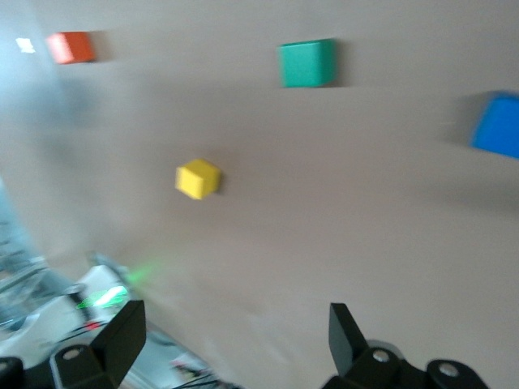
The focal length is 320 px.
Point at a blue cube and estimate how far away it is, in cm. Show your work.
Position in the image: (496, 135)
Edges: (495, 96), (495, 151)
Span in pixels = 151 - 96 = 55 px
Actual span ≈ 5.1 cm
Depth = focal length × actual span / span in pixels = 320 × 5.1 / 55 = 29.7 cm
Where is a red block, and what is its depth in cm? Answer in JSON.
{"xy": [70, 48], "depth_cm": 58.6}
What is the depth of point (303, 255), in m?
0.538
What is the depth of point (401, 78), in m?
0.353
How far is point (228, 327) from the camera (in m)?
0.755
